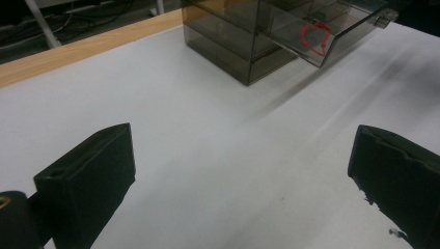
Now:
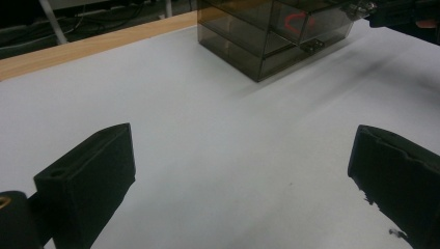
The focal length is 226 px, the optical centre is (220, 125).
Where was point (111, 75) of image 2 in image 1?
[94, 84]
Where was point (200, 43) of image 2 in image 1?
[188, 44]
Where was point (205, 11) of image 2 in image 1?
[189, 11]
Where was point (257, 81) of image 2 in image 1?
[247, 85]
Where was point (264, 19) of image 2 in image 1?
[250, 21]
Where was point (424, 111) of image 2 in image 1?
[421, 110]
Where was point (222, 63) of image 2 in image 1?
[211, 66]
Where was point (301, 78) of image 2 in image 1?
[293, 79]
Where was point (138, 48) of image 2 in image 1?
[123, 53]
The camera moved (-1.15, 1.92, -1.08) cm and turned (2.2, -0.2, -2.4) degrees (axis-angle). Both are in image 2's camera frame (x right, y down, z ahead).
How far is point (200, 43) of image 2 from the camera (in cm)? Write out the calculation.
In image 1: (188, 44)
Lens distortion: small
With the camera's turn undone = (188, 44) rotated by (-2.2, 0.2, 2.4) degrees = (192, 52)
Parallax in y = 52 - 43 = 9 px, too small to triangulate
Depth ≈ 35.6 cm
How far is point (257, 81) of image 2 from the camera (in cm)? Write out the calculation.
In image 1: (247, 85)
Lens distortion: small
With the camera's turn undone = (247, 85) rotated by (-2.2, 0.2, 2.4) degrees = (249, 95)
Parallax in y = 95 - 81 = 14 px
Pixels from centre = 95 - 125 = -30 px
Depth = (focal length × move down - pixels from centre × move ahead) / parallax = (226 × 1.92 - (-30) × (-1.08)) / 14 = (433.92 - 32.4) / 14 = 401.52 / 14 = 28.7 cm
